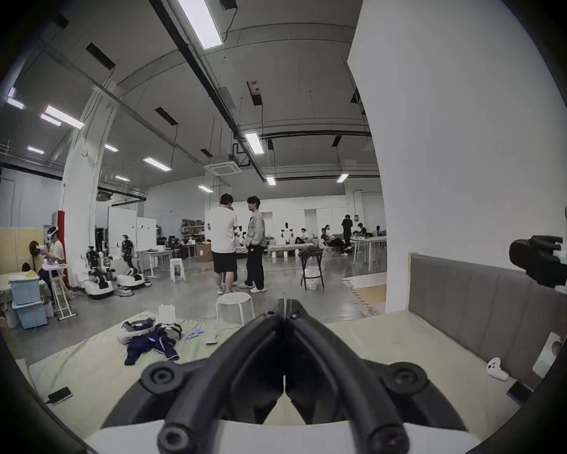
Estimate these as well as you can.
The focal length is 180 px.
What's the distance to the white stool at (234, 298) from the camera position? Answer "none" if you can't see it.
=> 1.56 meters or so.
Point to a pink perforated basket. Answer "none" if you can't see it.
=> none
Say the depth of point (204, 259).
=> About 7.21 meters from the camera.
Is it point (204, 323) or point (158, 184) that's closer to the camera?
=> Looks like point (204, 323).
